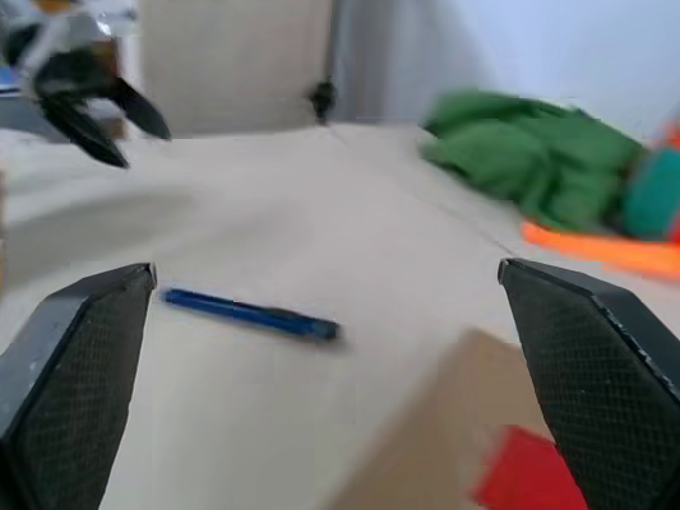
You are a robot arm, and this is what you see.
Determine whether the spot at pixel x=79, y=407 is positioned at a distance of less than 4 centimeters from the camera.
no
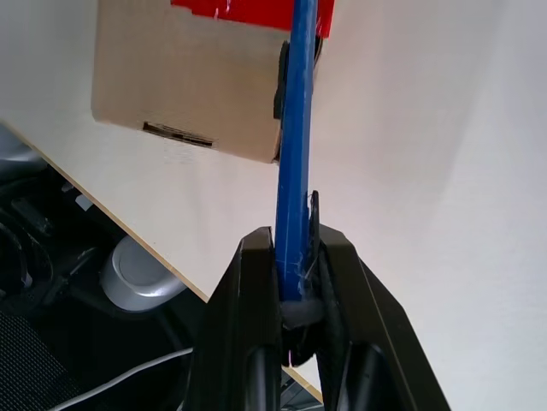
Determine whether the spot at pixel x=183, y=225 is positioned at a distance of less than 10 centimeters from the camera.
no
